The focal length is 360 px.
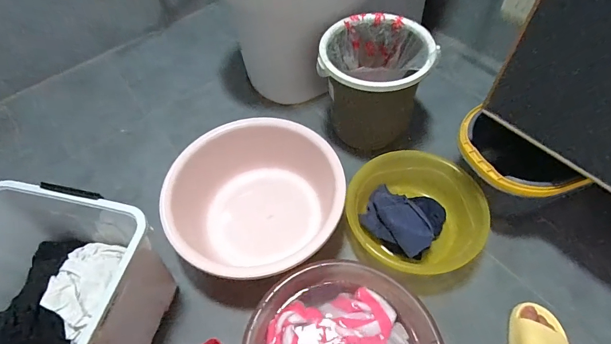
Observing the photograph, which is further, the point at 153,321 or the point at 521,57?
the point at 153,321

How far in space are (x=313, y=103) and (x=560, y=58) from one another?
635 millimetres

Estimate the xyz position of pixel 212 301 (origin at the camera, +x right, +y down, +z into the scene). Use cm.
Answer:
(-20.4, 28.7, 78.7)

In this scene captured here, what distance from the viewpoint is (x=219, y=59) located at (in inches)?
46.41

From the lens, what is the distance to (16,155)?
106.6cm

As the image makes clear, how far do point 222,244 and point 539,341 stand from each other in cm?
66.7

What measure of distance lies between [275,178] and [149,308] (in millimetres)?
385

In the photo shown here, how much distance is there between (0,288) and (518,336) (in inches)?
38.03

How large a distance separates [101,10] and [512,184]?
1433 millimetres

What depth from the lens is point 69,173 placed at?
101.1 cm

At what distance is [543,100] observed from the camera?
2.038 feet

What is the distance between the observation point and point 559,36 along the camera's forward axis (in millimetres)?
552

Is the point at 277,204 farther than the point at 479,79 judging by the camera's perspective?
No

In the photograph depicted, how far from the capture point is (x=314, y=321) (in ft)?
2.193

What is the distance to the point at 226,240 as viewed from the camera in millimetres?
852

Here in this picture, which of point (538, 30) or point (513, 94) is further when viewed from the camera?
point (513, 94)

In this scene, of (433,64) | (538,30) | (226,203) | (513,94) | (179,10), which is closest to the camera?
(538,30)

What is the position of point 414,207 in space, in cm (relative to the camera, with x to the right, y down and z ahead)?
(25.0, 8.2, 81.6)

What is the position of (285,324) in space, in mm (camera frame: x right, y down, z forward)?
(-37, 287, 670)

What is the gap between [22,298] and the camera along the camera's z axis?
610 millimetres

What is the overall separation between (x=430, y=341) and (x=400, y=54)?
66.1 cm

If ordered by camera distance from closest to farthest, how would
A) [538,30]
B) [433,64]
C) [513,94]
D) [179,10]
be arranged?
[538,30] → [513,94] → [433,64] → [179,10]

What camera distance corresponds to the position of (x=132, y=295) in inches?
26.66
